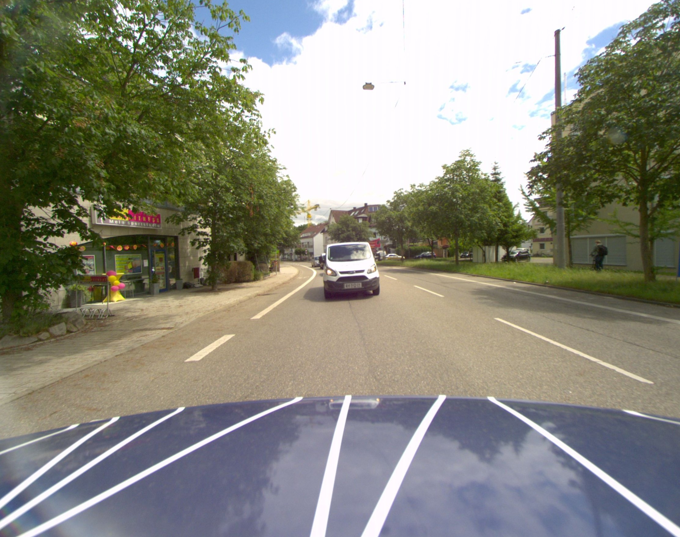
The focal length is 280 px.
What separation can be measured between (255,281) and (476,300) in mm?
15060

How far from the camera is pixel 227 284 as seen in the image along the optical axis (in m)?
17.8

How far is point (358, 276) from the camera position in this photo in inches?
382

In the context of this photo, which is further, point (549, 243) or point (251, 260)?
point (549, 243)

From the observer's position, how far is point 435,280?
15.9 m

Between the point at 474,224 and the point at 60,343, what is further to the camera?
the point at 474,224

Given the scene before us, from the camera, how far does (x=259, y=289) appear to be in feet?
51.7

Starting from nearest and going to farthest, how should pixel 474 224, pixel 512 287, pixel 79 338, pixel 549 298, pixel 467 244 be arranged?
1. pixel 79 338
2. pixel 549 298
3. pixel 512 287
4. pixel 474 224
5. pixel 467 244

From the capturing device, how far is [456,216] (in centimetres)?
1915

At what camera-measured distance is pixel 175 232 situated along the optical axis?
49.5 ft

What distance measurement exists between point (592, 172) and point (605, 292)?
3.90 metres

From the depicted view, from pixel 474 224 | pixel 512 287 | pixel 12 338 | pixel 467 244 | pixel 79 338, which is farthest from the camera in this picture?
pixel 467 244

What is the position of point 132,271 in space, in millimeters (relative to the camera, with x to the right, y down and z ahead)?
(-9293, 112, 12895)

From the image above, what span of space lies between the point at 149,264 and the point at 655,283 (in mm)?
20292

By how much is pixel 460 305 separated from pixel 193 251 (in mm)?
14904

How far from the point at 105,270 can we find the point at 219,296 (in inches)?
175

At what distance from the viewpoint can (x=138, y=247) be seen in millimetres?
15034

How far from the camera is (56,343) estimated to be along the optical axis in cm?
651

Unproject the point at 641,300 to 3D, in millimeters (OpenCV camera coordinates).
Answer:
(8579, 896, 7634)

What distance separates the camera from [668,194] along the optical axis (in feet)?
23.4

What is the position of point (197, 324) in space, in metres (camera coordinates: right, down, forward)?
(-3.92, 1.54, 7.94)

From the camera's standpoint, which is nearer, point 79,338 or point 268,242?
point 79,338

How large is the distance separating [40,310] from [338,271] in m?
7.23
